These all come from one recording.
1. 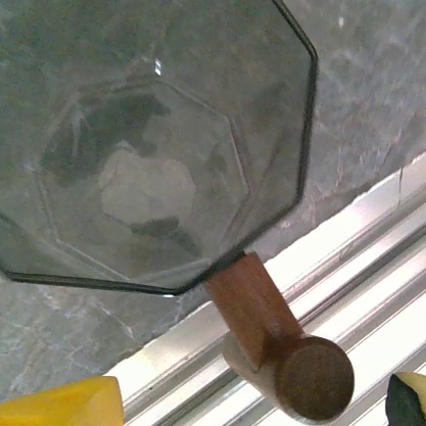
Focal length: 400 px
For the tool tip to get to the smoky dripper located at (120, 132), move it 5.7cm left, 4.2cm up and 10.4cm forward.
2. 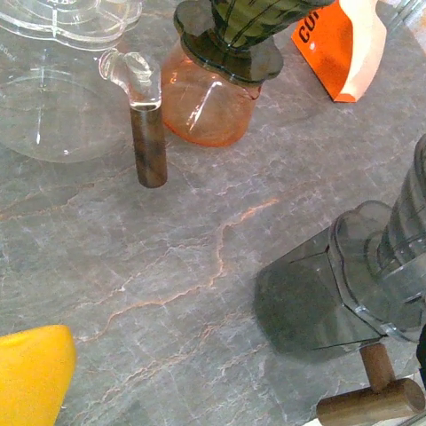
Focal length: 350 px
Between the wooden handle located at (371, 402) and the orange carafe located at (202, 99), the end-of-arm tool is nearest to the wooden handle.
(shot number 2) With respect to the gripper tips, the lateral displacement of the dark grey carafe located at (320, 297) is 4.7cm right.
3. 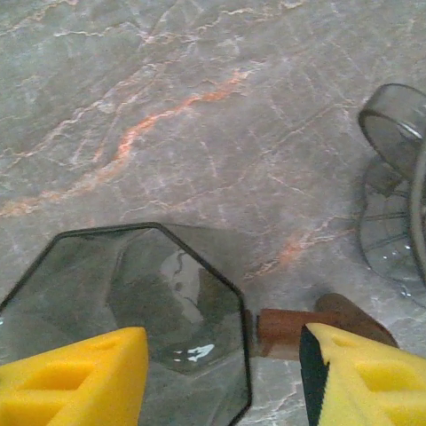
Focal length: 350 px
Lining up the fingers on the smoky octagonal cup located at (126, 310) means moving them 2.9cm left and 0.0cm up.
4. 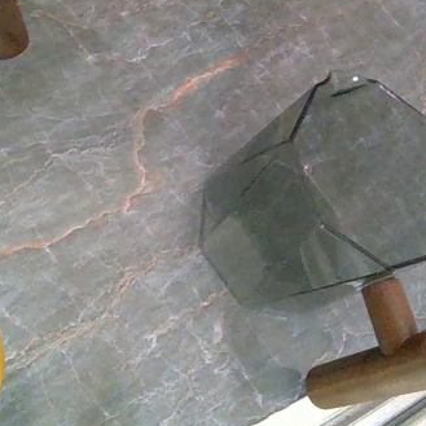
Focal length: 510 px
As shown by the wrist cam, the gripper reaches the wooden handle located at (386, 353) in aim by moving down.
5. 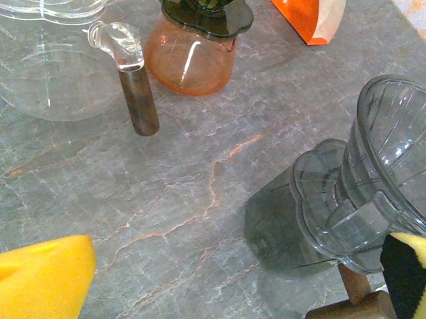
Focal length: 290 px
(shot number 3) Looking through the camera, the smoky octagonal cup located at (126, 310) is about 10.4cm away.
